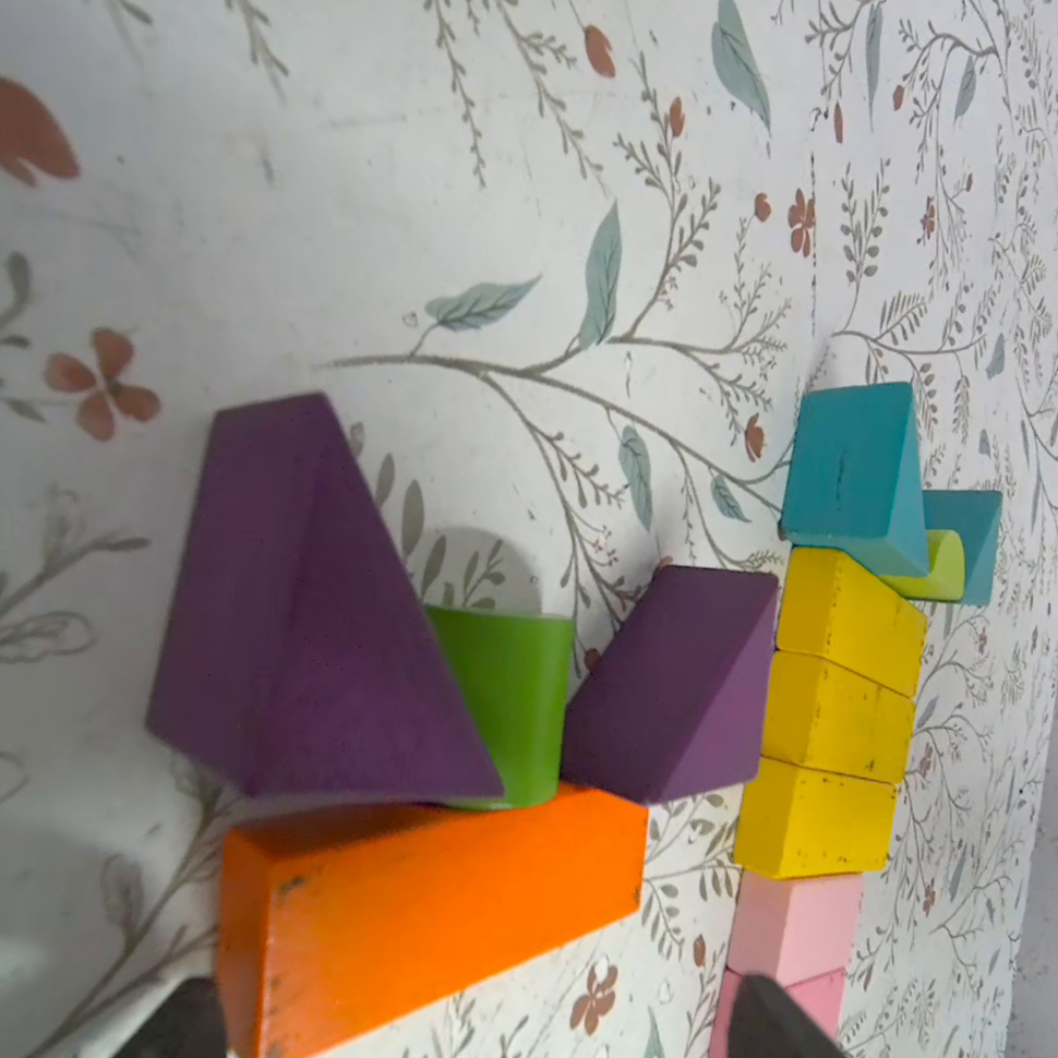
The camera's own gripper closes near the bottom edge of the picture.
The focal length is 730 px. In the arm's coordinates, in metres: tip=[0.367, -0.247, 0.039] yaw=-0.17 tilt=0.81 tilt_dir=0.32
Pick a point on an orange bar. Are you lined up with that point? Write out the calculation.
Orange bar: at (432, 913)
Going straight down, the gripper lands at: (432, 970)
Offset right in the image ~ -0.001 m
Offset up in the image ~ 0.009 m
Image right, in the arm's axes = (cos(yaw), sin(yaw)) = (cos(-0.17), sin(-0.17)) = (0.986, -0.169)
Image up, in the arm's axes = (-sin(yaw), cos(yaw)) = (0.169, 0.986)
Move = offset right * image right + offset up * image up = -0.001 * (0.986, -0.169) + 0.009 * (0.169, 0.986) = (0.001, 0.009) m
New position = tip + move = (0.367, -0.247) + (0.001, 0.009) = (0.368, -0.238) m
Length of the move = sqrt(0.001**2 + 0.009**2) = 0.009 m
Lined up (within 0.02 m)? 0.009 < 0.02, so yes
